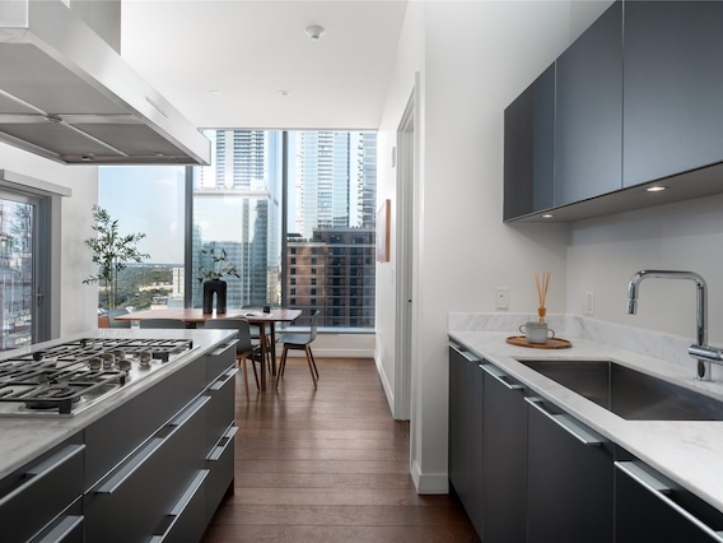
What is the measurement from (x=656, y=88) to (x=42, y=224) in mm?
5172

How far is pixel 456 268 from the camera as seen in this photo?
238 centimetres

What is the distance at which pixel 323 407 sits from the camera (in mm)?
3866

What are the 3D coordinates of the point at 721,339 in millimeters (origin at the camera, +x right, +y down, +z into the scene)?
(1123, 213, 1472)

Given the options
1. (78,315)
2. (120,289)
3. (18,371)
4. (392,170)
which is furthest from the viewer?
(120,289)

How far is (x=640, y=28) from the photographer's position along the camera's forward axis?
1.32 metres

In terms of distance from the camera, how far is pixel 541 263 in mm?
2399

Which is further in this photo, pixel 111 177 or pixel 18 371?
pixel 111 177

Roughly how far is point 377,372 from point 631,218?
11.9 feet

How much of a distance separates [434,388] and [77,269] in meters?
4.30

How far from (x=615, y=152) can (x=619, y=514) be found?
103 cm

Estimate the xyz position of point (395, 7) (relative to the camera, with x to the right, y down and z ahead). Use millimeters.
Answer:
(223, -1766, 3067)

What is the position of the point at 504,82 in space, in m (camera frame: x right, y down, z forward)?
(0.74, -0.98, 2.41)

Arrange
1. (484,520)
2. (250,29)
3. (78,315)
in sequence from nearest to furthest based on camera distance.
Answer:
(484,520), (250,29), (78,315)

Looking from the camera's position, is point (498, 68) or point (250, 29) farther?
point (250, 29)

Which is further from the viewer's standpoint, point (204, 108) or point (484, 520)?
point (204, 108)

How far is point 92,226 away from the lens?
5.16 metres

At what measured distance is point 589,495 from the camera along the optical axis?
3.54ft

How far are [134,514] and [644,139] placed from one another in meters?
1.78

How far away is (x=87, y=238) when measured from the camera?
5.05 meters

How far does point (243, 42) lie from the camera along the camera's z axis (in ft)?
11.6

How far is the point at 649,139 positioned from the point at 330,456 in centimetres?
240

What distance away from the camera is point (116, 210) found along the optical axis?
5919 mm
